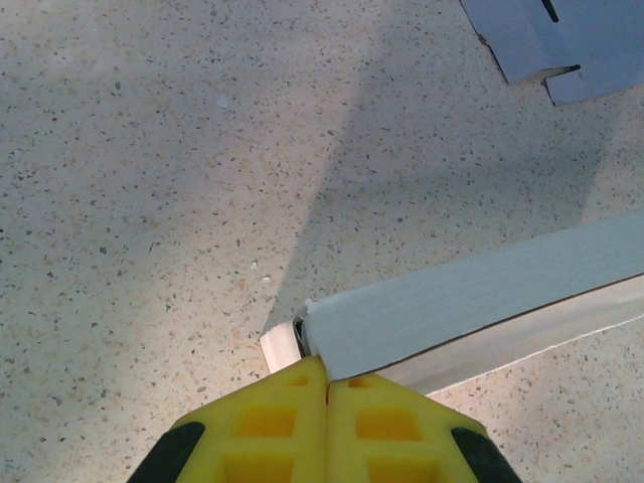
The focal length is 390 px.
> I'm trying to figure out how much farther back pixel (640, 188) is than pixel (118, 423). Any idea?
Just about 11.4 centimetres.
> Work out how far pixel (261, 188) is from pixel (640, 188).
About 29.8 centimetres, straight-line.
> How far back from the lens is pixel (261, 188)?
Close to 24.2 centimetres.
